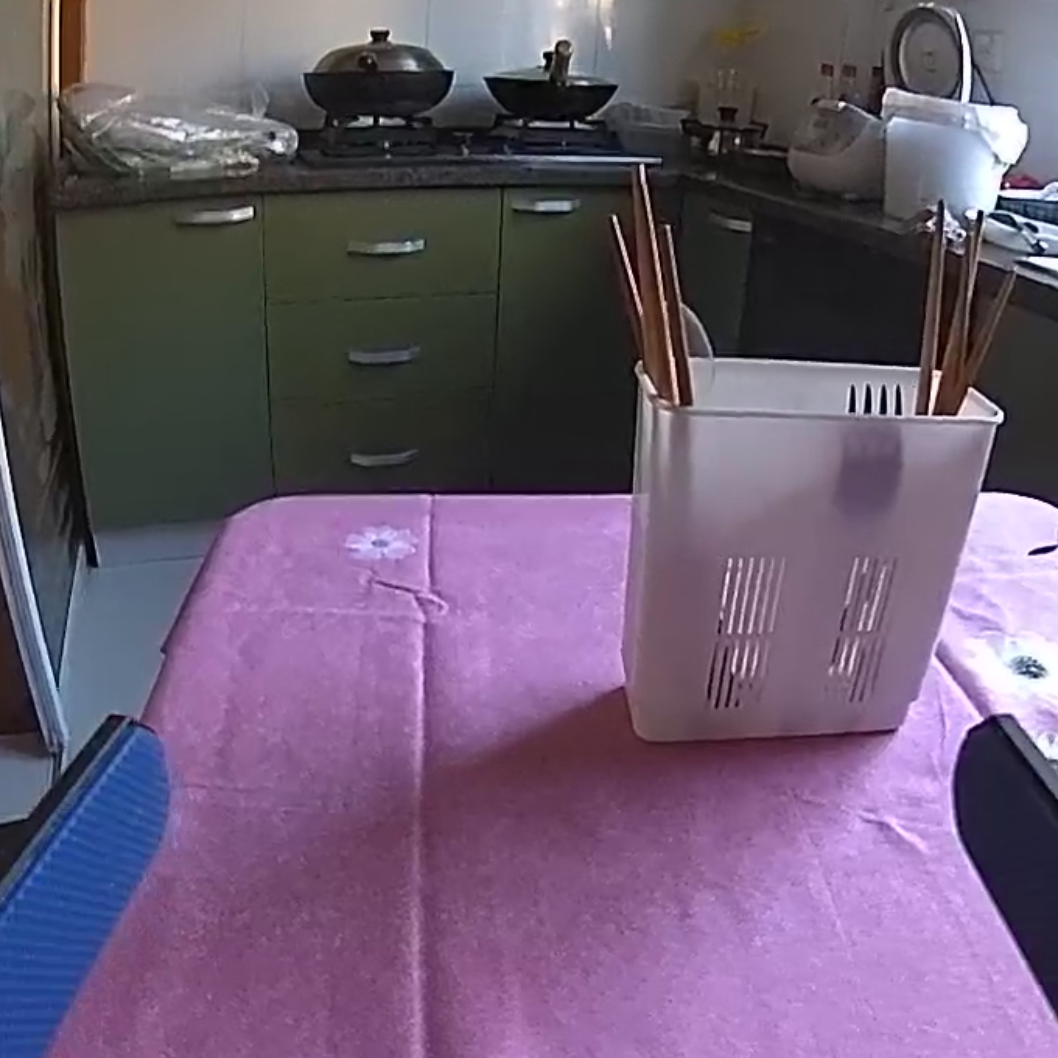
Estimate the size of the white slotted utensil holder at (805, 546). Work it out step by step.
Physical size ≈ 16.3 cm
Opposite edges: (802, 733), (820, 364)
Size in the image = √((820 - 802)² + (733 - 364)²) = 369 px
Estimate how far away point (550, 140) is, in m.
2.07
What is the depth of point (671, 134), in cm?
223.0
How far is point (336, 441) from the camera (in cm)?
193.7
